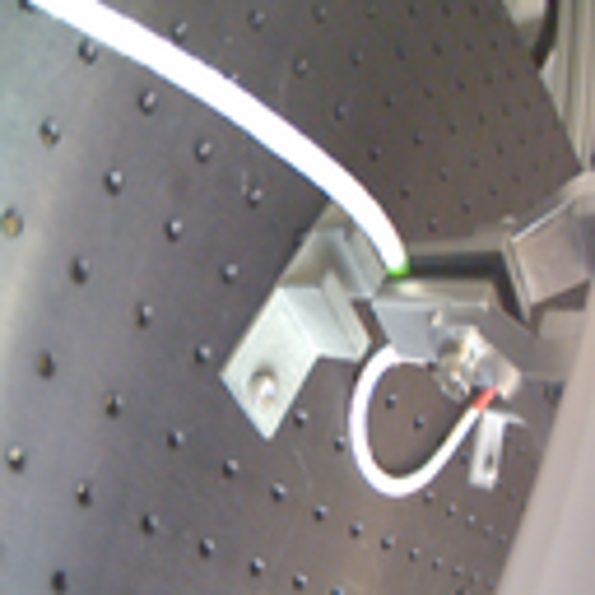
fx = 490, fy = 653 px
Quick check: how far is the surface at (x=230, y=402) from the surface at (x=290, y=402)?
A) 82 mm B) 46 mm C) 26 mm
C
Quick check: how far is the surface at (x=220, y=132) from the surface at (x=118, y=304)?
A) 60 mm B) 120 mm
A
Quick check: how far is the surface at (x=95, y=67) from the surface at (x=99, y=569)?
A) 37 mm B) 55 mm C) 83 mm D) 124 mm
D
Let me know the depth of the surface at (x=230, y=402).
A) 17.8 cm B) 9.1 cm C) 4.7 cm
A
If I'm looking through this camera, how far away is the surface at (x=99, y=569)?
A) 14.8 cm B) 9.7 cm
A
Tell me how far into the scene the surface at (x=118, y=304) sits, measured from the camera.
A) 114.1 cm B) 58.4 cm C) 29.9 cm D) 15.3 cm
D
